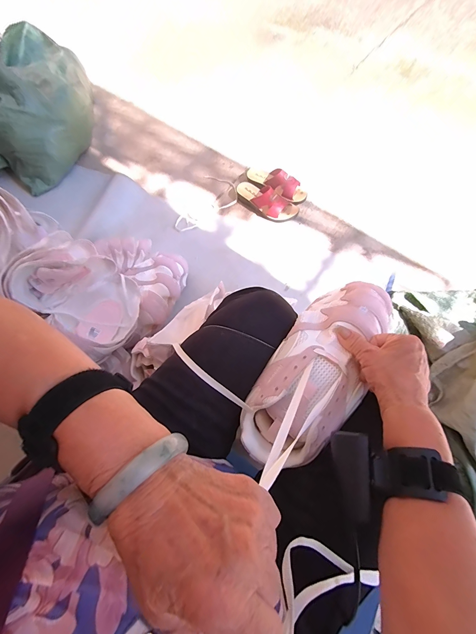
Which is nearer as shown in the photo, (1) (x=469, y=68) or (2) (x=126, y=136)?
(2) (x=126, y=136)

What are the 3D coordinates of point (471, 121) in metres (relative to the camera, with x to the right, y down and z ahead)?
(1.007, -0.843, 1.272)

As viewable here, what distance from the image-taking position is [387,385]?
0.943 ft

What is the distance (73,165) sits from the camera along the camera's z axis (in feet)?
3.655

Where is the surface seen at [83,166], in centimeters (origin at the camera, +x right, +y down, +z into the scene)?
(-59.4, -58.1, 113.8)

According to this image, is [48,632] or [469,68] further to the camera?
[469,68]

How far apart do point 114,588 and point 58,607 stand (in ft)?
0.096

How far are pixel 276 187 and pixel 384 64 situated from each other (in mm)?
910

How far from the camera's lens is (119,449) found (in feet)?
0.555

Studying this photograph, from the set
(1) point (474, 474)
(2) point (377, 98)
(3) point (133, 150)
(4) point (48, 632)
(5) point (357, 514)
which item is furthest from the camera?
(2) point (377, 98)

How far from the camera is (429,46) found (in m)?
1.358

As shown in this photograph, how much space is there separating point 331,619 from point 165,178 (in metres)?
1.198

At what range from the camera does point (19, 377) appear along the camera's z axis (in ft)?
0.599

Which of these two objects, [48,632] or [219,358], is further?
[219,358]

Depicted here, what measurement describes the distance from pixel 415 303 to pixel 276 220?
0.491 m

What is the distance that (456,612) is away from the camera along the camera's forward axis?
17.9 cm

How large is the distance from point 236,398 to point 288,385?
73 millimetres

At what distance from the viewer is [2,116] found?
2.957 feet

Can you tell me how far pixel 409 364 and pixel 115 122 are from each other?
1.429 m

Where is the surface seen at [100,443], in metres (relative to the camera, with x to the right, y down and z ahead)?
(-0.078, 0.071, 0.167)

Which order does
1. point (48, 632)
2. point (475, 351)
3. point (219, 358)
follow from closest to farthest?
point (48, 632), point (219, 358), point (475, 351)

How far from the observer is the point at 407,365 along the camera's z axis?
0.293 m

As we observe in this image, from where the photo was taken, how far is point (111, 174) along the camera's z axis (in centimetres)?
108.8
